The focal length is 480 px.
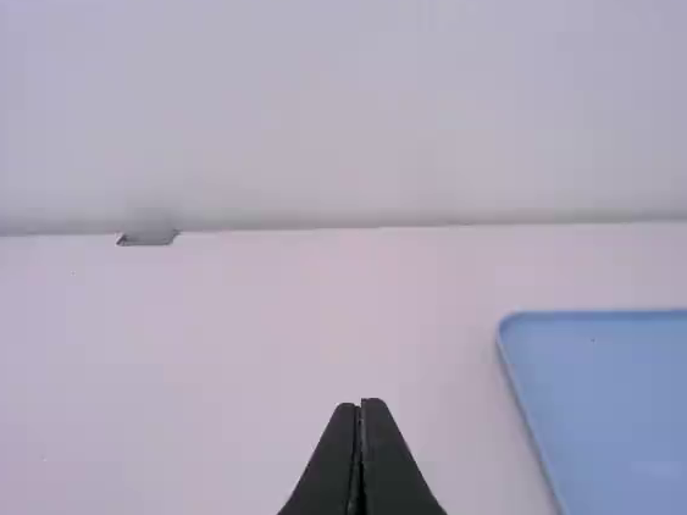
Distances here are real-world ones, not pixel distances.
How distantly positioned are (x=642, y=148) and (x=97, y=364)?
2.021 ft

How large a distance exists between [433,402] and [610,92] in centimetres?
40.9

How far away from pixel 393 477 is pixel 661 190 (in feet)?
2.157

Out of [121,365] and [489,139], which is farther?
[489,139]

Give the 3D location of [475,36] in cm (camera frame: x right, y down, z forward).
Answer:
(13.8, -23.2, 49.2)

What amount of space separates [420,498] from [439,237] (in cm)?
50.7

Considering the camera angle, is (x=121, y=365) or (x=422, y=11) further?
(x=422, y=11)

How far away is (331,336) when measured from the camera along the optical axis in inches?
16.22

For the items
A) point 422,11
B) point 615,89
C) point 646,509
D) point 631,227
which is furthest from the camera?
point 631,227

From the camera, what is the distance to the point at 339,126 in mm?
546

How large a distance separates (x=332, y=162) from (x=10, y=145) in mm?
376

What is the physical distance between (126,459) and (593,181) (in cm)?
56.4

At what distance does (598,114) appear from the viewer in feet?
1.741

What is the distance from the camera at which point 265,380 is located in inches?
14.64

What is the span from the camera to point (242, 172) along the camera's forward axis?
578 millimetres

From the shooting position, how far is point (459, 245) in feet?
1.751

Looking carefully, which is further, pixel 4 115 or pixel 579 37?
pixel 4 115

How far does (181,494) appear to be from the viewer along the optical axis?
29.4cm

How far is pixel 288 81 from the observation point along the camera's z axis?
52.2 centimetres

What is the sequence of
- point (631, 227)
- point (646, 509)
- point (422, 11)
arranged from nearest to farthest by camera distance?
point (646, 509), point (422, 11), point (631, 227)

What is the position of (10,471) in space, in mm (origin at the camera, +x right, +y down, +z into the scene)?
(-213, 137, 312)

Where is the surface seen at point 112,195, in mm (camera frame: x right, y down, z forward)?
(-284, -76, 596)

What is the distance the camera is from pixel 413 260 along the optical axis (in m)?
0.512
